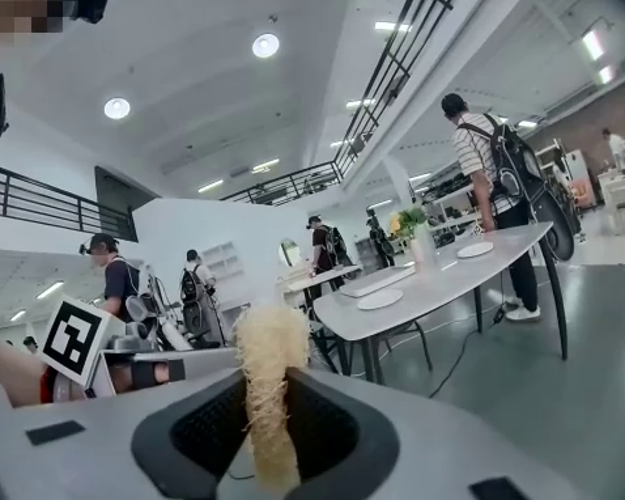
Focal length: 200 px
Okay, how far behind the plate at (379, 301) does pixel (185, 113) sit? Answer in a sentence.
Pixel (185, 113) sits 3.25 meters further back.

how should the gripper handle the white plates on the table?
grip one gently by the rim and keep it level while lifting so it doesn't slip or knock anything.

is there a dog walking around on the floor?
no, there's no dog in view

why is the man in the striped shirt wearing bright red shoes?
his shoes aren't red, they're white.

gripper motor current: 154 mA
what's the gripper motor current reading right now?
154 mA

